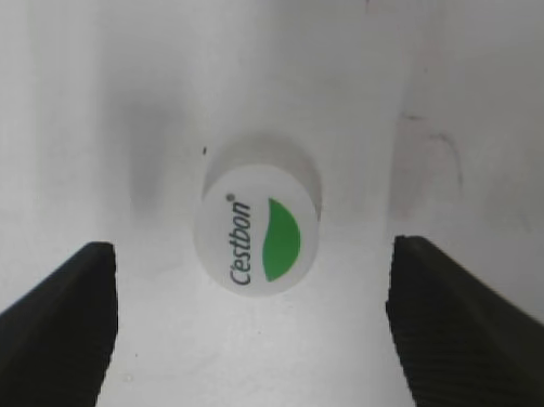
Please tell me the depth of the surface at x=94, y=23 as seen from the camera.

12.2cm.

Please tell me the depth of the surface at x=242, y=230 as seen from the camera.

12.2cm.

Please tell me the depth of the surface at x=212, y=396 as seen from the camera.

15.3cm.

